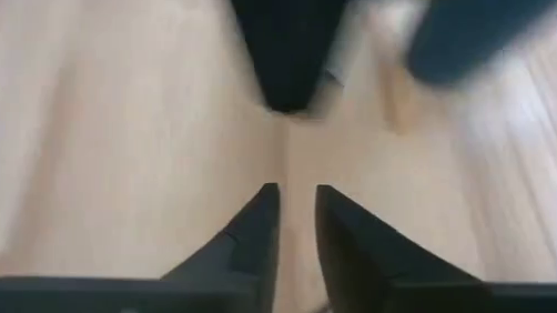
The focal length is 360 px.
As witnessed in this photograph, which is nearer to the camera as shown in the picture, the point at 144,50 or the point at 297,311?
the point at 297,311

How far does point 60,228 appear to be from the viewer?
0.18 metres

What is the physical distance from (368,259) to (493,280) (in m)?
0.19

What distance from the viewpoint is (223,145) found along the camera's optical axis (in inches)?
8.50

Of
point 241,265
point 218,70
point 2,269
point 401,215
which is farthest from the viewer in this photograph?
point 218,70

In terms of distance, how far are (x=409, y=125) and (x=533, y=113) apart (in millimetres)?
112

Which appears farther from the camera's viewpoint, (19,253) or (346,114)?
(346,114)

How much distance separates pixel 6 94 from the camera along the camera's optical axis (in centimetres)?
20.2

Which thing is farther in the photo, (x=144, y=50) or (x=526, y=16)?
(x=144, y=50)

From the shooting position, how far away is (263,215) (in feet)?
0.27

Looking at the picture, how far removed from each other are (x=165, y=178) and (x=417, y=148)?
16.4 cm

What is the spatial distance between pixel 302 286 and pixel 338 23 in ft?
0.44

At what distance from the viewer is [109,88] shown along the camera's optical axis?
8.58 inches

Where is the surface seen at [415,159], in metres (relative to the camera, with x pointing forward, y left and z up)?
(0.240, -0.091, -0.002)

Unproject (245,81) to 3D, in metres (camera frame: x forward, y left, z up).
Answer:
(0.241, 0.022, 0.050)

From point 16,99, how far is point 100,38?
64mm

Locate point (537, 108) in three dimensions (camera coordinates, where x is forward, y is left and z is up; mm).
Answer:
(287, -205, 38)

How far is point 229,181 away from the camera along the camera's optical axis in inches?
8.11

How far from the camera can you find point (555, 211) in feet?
0.80

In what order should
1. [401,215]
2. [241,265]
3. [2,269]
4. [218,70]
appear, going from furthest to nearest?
[218,70] > [401,215] > [2,269] > [241,265]

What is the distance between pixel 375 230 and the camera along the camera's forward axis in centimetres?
7.6

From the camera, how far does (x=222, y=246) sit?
66mm

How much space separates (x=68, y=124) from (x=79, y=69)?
0.04 metres
